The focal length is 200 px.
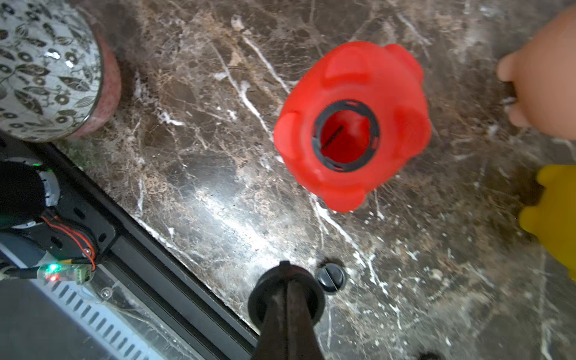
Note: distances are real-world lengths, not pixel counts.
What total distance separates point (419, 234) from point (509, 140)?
140mm

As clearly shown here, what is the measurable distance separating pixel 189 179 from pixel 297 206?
12.7 cm

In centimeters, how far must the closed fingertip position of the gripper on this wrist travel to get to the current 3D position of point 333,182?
7.2

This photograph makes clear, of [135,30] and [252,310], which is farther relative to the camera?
[135,30]

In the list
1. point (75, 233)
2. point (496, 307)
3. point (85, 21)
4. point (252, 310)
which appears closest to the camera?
point (252, 310)

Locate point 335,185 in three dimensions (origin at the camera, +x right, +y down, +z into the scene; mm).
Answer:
(33, 4, 138)

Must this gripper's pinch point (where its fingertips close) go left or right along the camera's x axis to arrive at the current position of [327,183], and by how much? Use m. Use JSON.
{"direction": "right", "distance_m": 0.027}

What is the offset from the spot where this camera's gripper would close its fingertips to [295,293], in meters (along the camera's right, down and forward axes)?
(0.003, -0.007, -0.012)

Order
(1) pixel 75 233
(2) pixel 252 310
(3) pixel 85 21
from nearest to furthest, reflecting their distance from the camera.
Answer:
(2) pixel 252 310 → (3) pixel 85 21 → (1) pixel 75 233

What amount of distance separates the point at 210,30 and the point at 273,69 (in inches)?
3.14

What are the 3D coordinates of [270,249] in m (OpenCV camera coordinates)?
(-0.019, 0.075, 0.232)

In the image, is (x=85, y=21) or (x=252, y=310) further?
(x=85, y=21)

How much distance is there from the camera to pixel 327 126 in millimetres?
141

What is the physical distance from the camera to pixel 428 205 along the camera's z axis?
229 millimetres

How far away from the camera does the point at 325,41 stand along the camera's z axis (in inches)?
8.72

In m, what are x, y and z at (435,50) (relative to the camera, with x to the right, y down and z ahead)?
(0.163, -0.132, 0.222)

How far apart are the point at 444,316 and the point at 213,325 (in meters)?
0.268

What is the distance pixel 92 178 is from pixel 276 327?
0.277 m

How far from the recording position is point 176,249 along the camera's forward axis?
0.233 meters

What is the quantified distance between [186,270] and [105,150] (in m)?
0.157

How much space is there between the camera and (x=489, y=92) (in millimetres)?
223

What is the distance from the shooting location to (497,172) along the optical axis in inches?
8.93

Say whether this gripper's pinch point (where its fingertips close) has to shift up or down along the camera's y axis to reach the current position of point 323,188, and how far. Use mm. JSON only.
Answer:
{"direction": "up", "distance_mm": 44}

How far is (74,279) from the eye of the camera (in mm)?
209

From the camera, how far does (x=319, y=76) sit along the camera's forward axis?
0.130 m

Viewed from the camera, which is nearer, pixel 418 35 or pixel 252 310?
pixel 252 310

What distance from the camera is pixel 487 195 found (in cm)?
22.8
